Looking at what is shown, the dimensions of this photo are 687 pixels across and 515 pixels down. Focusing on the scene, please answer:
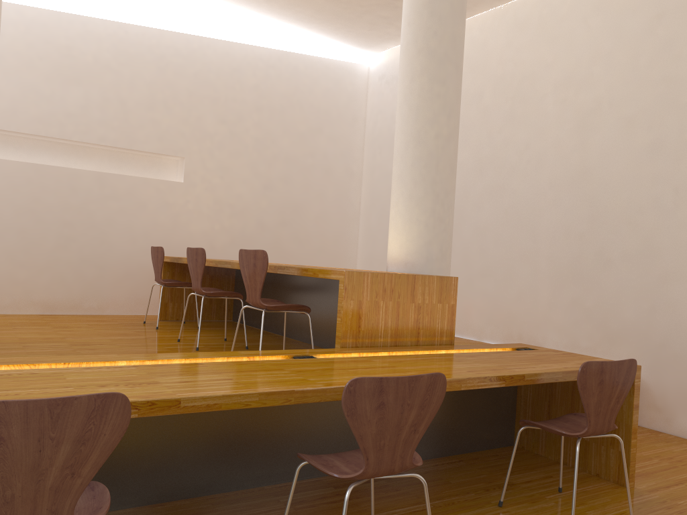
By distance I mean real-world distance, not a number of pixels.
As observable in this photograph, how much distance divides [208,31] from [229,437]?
5.10 metres

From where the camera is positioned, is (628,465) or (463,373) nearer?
(463,373)

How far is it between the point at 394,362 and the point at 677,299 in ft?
8.35

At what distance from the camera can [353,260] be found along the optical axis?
7.34m

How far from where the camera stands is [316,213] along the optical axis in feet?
23.1

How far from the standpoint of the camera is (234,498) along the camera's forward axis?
2.51 m

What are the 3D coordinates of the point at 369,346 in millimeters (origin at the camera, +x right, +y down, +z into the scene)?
(131, 451, 3021)

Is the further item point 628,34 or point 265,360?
point 628,34

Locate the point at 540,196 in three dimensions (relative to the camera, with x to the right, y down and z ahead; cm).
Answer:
(168, -52, 508)

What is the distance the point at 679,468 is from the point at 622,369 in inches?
52.3

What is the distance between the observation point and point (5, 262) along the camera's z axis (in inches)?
210

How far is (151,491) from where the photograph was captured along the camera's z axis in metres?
2.39

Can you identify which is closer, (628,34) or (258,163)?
(628,34)

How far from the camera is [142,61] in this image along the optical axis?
19.4 ft

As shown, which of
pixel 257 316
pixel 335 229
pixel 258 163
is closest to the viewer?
pixel 257 316

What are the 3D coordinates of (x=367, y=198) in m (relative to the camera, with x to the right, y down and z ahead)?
(0.29, -0.72, 7.26)

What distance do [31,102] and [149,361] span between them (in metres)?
4.18

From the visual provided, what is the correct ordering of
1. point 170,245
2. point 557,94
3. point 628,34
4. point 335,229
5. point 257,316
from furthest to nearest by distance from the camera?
point 335,229 → point 170,245 → point 257,316 → point 557,94 → point 628,34

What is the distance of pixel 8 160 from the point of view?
5.32 metres

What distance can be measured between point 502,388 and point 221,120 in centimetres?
430

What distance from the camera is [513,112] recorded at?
5387mm

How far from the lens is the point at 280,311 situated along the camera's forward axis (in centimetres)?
344

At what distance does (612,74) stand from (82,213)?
15.7ft
